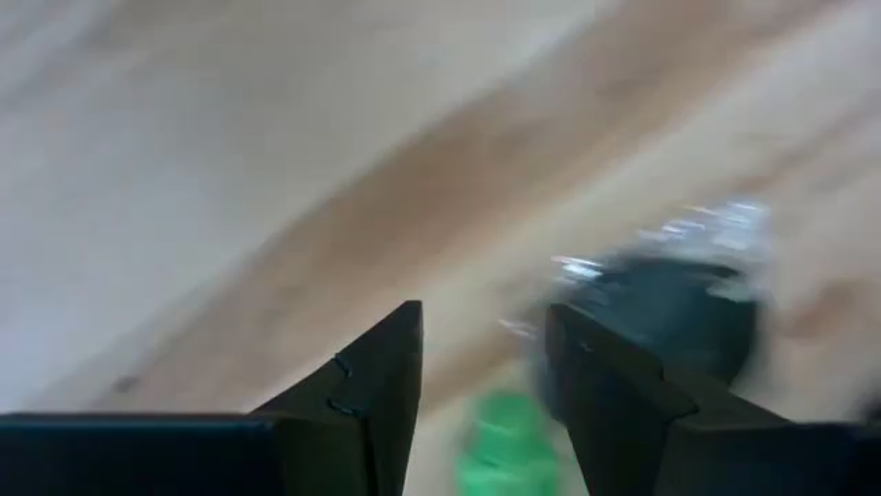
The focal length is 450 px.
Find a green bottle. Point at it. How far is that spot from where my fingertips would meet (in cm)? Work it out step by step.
Where the fingertips would meet: at (485, 330), depth ≈ 11.0 cm
Green bottle: at (505, 466), depth ≈ 16.6 cm
Forward = object depth - fingertip depth = 16.6 - 11.0 = 5.6 cm
Right of the fingertips ≈ 1.3 cm
Down from the fingertips ≈ 6.1 cm
Straight-line distance = √(forward² + right² + down²) = √(5.6² + 1.3² + 6.1²) = 8.4 cm
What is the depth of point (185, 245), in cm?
13.5
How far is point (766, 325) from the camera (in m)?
0.182
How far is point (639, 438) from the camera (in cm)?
6.4
